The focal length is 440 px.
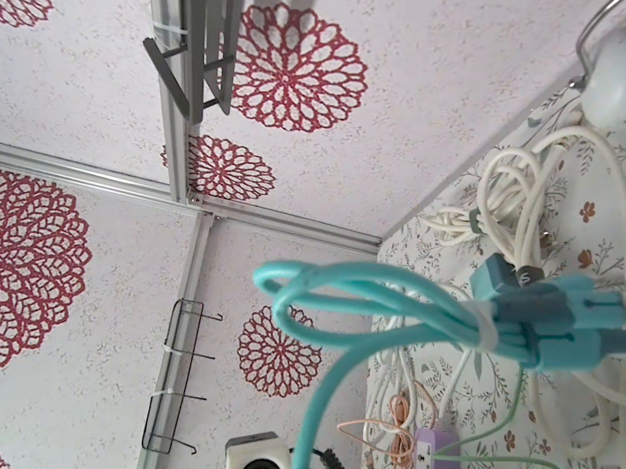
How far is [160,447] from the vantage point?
723 millimetres

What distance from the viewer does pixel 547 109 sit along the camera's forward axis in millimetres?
476

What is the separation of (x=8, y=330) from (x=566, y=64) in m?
0.908

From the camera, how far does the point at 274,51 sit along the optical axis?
532 mm

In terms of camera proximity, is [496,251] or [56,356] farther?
[56,356]

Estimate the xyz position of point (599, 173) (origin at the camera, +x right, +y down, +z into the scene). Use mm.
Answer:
(248, -49, 390)

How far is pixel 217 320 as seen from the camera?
83.9cm

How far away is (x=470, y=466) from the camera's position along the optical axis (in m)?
0.469

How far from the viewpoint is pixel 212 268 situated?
0.868 m

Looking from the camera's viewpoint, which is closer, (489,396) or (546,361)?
(546,361)

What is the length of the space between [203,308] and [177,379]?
0.428 feet

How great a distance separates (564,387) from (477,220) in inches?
7.77

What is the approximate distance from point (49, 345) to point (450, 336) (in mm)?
832

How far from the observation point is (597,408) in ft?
1.110

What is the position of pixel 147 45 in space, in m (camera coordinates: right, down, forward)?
(-0.183, -0.193, 0.479)

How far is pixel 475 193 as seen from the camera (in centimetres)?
58.0
